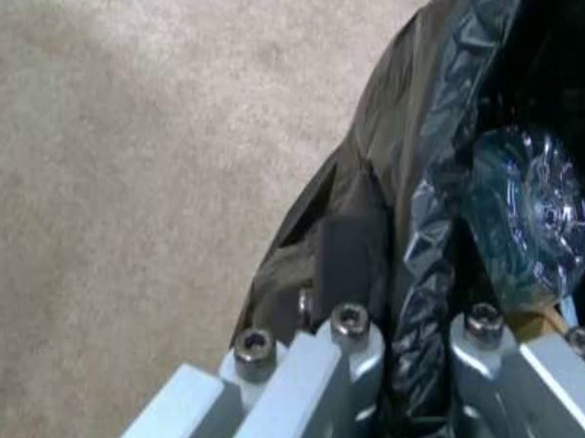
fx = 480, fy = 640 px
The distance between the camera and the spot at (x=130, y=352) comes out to 56.8 centimetres.
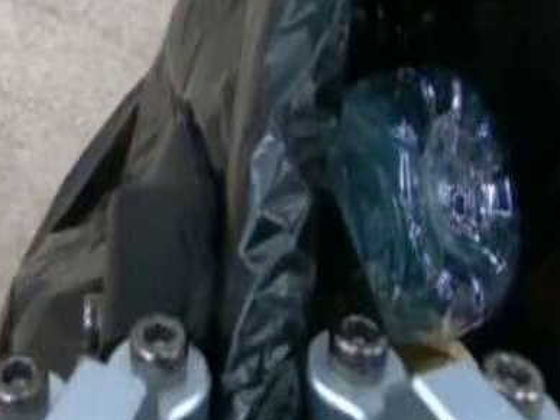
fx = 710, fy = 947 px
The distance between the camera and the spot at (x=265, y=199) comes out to 10.2 centimetres.
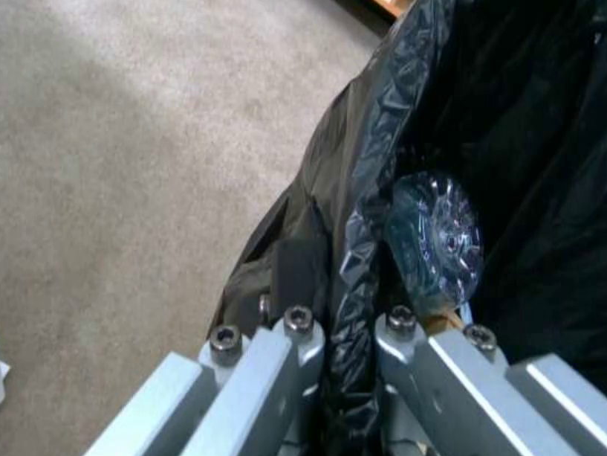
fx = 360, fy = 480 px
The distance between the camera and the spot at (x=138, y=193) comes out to 67.1 centimetres.
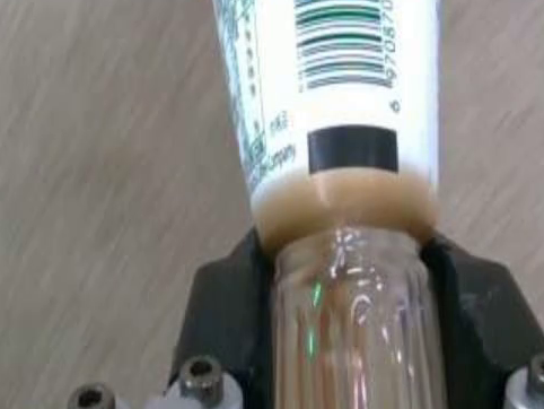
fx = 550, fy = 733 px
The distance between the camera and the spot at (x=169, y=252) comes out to 19.2 centimetres.
